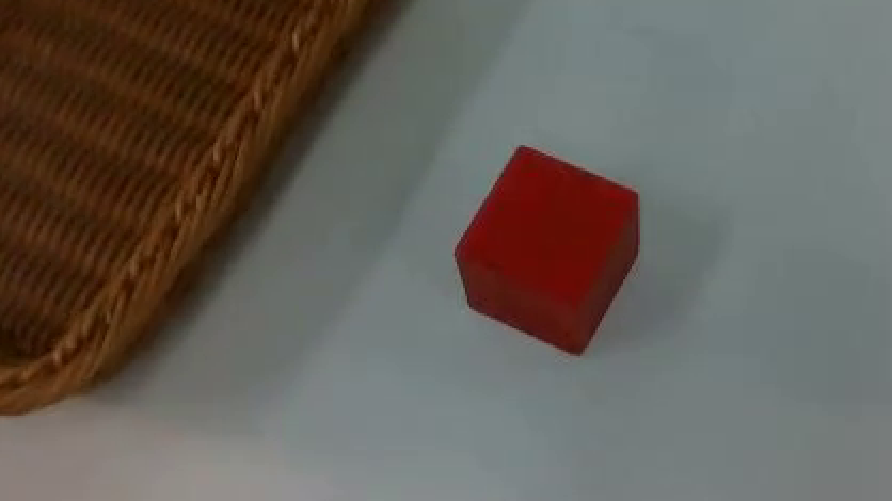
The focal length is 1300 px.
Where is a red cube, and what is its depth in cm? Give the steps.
Position in the image: (547, 252)
Edges: (513, 324), (583, 171)
Apparent size = sqrt((583 - 513)^2 + (324 - 171)^2) = 168 px
True size: about 6.3 cm
Depth = focal length * true size / apparent size = 1300 * 6.3 / 168 = 48.8 cm
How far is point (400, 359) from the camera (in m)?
0.486
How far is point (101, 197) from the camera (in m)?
0.509
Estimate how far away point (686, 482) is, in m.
0.461
